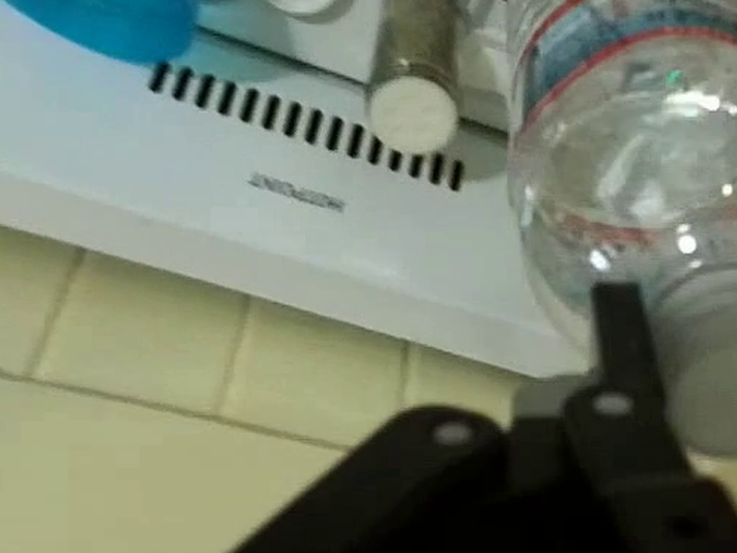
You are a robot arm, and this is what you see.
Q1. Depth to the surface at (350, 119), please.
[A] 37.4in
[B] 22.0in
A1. B

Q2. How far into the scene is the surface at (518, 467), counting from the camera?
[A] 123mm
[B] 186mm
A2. A

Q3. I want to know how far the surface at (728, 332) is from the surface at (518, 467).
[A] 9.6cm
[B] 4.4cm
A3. B

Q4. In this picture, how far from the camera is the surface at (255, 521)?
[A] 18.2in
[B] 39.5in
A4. A

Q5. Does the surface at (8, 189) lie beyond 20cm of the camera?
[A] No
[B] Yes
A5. B

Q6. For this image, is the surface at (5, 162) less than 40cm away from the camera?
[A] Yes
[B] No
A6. B

